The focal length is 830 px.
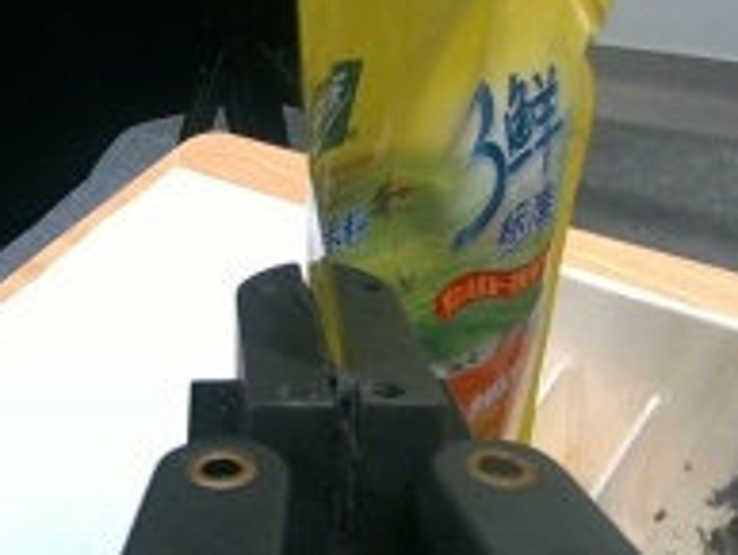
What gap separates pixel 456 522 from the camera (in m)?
0.069

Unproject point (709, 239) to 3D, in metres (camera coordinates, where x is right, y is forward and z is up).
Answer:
(0.509, 1.364, 0.058)

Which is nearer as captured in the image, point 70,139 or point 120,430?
point 120,430

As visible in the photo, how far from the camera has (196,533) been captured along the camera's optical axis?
63mm

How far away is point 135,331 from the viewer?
0.404m

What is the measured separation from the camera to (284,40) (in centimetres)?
145.1

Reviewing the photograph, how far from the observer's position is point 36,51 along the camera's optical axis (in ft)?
3.960

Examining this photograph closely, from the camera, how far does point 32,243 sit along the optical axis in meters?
1.323

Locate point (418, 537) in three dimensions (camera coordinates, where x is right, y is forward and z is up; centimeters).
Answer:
(0.4, 8.1, -2.5)

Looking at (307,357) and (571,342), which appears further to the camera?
(571,342)

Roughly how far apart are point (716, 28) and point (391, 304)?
1668 mm

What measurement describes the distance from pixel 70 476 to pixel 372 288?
27.7 cm

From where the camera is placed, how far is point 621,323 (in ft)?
0.854

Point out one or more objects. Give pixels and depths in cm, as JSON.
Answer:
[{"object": "white tray", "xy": [625, 380], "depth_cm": 26.6}, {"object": "yellow pouch", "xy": [449, 116], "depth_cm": 10.0}]

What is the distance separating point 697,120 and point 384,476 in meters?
1.650

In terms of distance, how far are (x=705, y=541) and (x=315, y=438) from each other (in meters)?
0.200

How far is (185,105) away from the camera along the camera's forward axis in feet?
5.005

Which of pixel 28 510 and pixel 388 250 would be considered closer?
pixel 388 250
